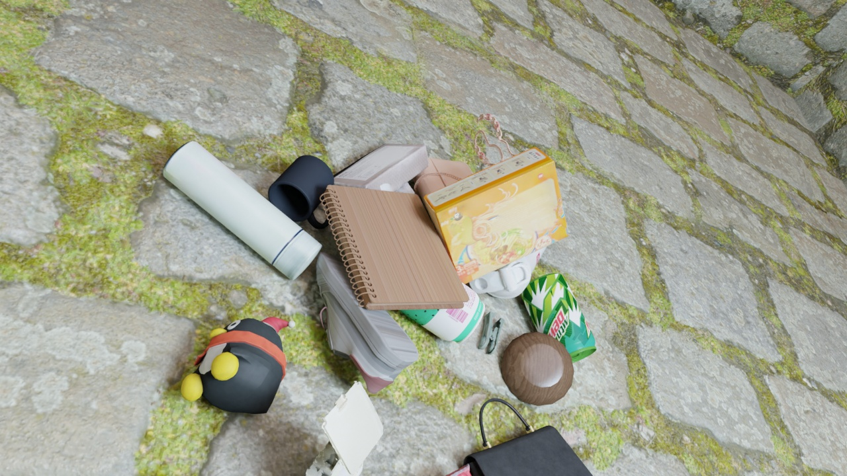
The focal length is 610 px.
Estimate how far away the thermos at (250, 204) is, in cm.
83.7
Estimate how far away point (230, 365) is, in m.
0.66
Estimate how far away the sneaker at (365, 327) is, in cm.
82.0
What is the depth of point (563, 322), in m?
1.00
